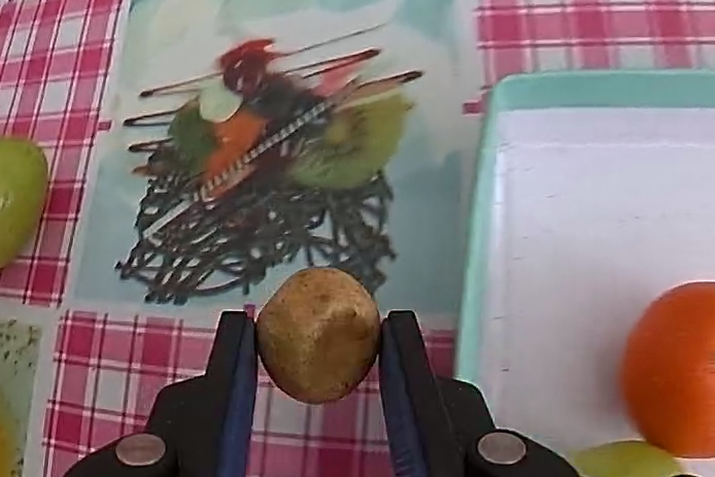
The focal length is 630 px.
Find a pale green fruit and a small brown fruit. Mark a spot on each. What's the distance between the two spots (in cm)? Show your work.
Pale green fruit: pixel (642, 467), depth ≈ 9.8 cm
Small brown fruit: pixel (321, 322), depth ≈ 11.4 cm
Gap in the image plane ≈ 6.6 cm
Depth gap = 11.4 - 9.8 = 1.6 cm
Distance = √(gap in the image plane² + depth gap²) = √(6.6² + 1.6²) = 6.8 cm
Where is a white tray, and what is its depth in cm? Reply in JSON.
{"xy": [619, 188], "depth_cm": 15.0}
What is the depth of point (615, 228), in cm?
14.7
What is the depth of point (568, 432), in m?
0.130
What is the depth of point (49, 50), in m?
0.223
